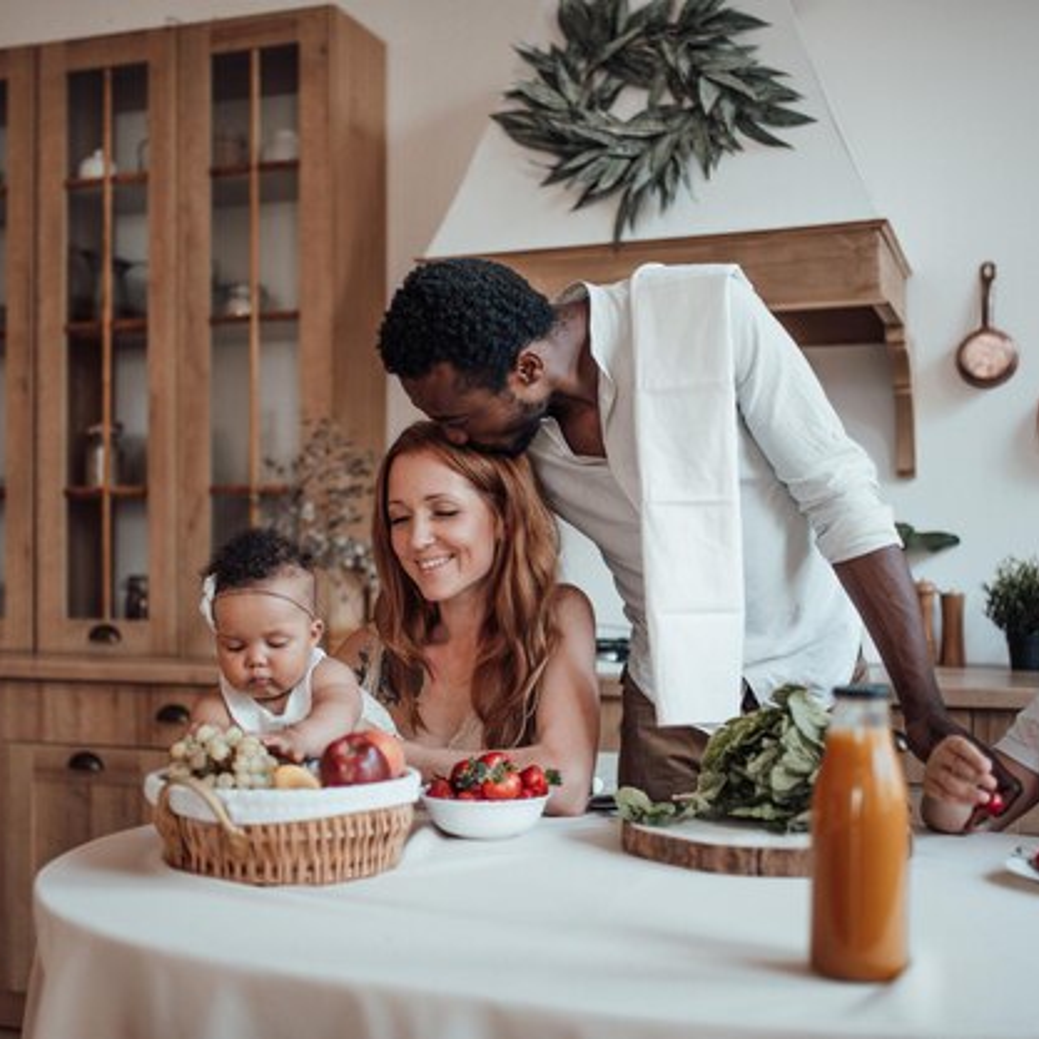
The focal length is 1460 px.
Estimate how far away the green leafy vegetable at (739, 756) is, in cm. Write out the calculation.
Edges: (619, 788), (814, 787)
True size ≈ 20.4 cm
Apparent size = √((814 - 619)² + (788 - 787)²) = 195 px
Depth = focal length · true size / apparent size = 1460 · 20.4 / 195 = 152.7 cm
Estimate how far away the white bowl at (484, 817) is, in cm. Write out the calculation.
Edges: (425, 813), (543, 814)
True size ≈ 12.9 cm
Apparent size = √((543 - 425)² + (814 - 813)²) = 118 px
Depth = focal length · true size / apparent size = 1460 · 12.9 / 118 = 159.6 cm
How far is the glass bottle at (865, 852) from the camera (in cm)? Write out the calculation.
Edges: (864, 686), (858, 983)
True size ≈ 22.1 cm
Apparent size = √((864 - 858)² + (983 - 686)²) = 297 px
Depth = focal length · true size / apparent size = 1460 · 22.1 / 297 = 108.6 cm
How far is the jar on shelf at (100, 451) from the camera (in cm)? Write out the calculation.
Edges: (100, 423), (99, 487)
True size ≈ 16.6 cm
Apparent size = √((100 - 99)² + (487 - 423)²) = 64 px
Depth = focal length · true size / apparent size = 1460 · 16.6 / 64 = 378.7 cm
